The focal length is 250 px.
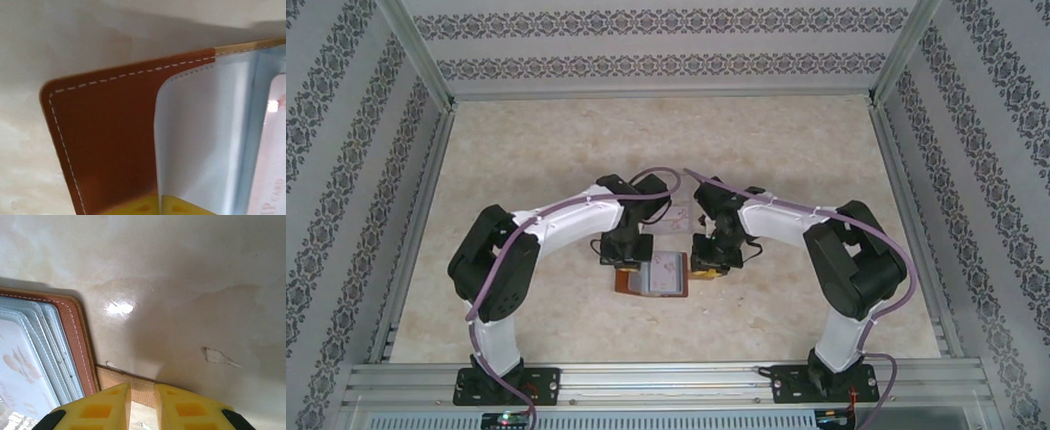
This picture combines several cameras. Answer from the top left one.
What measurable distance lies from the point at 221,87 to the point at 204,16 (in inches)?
1.11

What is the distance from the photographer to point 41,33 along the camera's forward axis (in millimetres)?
97

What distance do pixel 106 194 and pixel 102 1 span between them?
87 millimetres

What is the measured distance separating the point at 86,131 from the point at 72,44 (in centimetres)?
3.7

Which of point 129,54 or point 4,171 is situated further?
point 4,171

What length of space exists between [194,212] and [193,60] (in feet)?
0.18

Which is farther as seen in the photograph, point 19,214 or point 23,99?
point 19,214

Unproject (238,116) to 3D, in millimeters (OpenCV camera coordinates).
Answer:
(41, 4, 104)

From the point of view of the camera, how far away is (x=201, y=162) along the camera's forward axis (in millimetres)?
113

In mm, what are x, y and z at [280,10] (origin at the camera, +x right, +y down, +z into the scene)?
(50, -35, 89)

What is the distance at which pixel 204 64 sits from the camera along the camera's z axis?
0.320ft

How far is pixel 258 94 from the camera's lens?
0.10 meters

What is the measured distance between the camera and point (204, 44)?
96mm

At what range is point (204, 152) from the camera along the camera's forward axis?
111 millimetres

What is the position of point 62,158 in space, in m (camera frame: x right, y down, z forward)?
(-0.037, 0.024, 0.119)

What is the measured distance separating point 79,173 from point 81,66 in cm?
5.1

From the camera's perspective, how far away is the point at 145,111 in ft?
0.35

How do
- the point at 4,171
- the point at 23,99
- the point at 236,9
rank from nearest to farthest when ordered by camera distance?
the point at 236,9, the point at 23,99, the point at 4,171

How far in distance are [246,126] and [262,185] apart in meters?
0.03

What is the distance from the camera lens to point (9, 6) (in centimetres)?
9.3

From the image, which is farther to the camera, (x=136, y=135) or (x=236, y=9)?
(x=136, y=135)

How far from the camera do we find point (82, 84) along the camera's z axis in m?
0.10

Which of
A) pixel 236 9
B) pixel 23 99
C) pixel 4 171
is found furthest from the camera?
pixel 4 171
